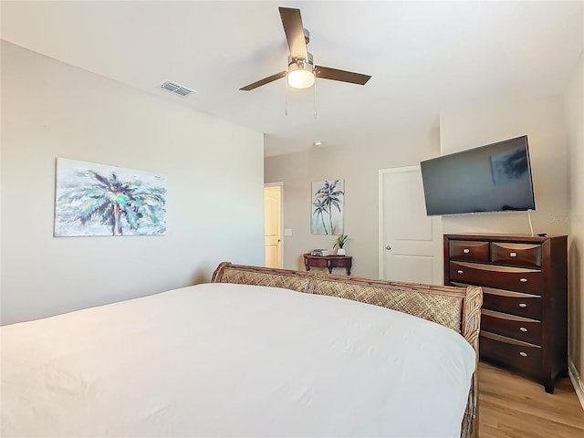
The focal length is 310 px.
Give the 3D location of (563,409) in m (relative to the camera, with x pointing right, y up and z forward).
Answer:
(1.83, -1.28, 2.09)

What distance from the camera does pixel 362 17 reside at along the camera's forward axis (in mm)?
1823

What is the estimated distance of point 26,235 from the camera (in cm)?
216

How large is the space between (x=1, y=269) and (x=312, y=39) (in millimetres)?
2567

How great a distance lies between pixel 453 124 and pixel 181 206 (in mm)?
3051

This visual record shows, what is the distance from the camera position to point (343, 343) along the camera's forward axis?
4.12ft

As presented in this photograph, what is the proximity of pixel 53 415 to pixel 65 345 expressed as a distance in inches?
20.8

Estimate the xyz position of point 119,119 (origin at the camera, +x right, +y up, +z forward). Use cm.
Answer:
(-151, 87, 271)

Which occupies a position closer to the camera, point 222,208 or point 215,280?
point 215,280

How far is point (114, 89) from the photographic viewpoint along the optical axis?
2.66m

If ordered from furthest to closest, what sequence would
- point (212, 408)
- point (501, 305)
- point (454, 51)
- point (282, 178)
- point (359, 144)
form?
1. point (282, 178)
2. point (359, 144)
3. point (501, 305)
4. point (454, 51)
5. point (212, 408)

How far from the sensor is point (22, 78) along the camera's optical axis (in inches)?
85.4

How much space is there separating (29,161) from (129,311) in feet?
4.59

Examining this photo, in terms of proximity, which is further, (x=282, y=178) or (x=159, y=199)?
(x=282, y=178)

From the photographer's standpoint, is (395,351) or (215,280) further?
(215,280)

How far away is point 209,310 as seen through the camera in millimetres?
1725

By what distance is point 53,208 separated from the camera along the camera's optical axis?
2.29 m

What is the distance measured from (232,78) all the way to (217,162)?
3.97 feet

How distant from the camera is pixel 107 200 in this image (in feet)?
8.54

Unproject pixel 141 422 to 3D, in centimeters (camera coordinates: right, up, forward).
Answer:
(-38, -51, 78)

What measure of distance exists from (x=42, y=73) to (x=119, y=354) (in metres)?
2.24

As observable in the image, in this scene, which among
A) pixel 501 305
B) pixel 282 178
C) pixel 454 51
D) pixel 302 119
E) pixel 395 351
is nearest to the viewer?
pixel 395 351

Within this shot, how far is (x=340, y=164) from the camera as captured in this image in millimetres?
4773
